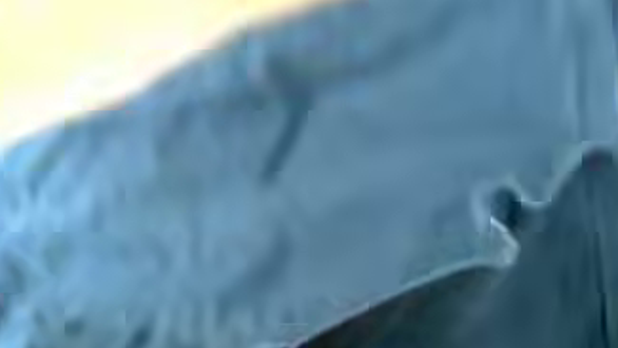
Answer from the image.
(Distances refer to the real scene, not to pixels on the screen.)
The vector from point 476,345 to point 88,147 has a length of 21.3 cm.
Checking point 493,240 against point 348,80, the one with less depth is point 493,240.
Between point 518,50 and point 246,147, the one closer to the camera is point 518,50.
